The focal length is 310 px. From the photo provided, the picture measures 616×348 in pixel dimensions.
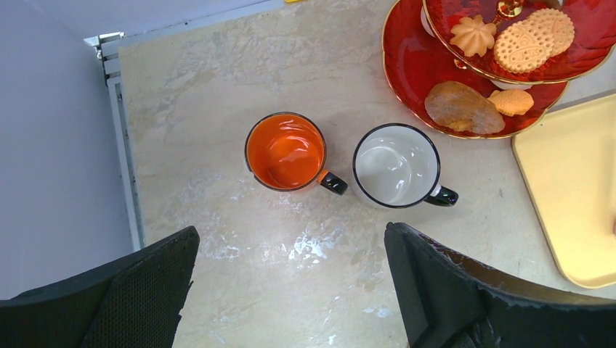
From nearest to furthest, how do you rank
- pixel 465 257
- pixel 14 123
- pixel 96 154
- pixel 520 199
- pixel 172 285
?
pixel 465 257 < pixel 172 285 < pixel 14 123 < pixel 520 199 < pixel 96 154

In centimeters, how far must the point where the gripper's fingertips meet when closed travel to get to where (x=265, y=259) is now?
27.9

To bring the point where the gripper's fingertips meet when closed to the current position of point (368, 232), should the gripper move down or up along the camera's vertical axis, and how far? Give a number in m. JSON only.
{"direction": "down", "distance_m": 0.047}

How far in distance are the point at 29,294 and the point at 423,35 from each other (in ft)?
1.56

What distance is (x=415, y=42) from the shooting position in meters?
0.43

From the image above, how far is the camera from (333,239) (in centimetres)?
40.7

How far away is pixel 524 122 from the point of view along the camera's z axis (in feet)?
1.26

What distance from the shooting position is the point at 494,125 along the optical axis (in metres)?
0.38

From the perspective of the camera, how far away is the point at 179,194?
425 mm

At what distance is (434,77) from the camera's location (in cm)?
42.3

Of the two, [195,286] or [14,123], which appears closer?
[14,123]

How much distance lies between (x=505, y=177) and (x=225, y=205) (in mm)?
372

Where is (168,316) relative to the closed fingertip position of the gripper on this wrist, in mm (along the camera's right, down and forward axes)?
(-45, 27, -34)

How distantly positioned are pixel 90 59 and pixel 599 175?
2.413 feet

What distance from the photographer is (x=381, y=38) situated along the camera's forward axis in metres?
0.44

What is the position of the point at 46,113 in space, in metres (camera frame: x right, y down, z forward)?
(-0.320, -0.076, 0.371)

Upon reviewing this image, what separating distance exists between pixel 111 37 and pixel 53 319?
21.21 inches

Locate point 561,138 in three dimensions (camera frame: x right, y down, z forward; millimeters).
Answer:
(326, -50, 404)

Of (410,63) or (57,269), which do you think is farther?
(410,63)

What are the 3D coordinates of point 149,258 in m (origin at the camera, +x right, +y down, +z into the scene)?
(-0.053, 0.027, 0.101)

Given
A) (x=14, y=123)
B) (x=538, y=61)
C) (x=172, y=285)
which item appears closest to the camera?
(x=172, y=285)

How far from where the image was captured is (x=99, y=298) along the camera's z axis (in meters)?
0.08

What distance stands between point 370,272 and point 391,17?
0.33 meters

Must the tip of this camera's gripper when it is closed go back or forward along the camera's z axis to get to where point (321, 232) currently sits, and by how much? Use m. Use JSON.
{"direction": "forward", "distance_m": 0.261}

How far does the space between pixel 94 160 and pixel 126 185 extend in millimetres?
53

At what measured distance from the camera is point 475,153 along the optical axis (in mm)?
411
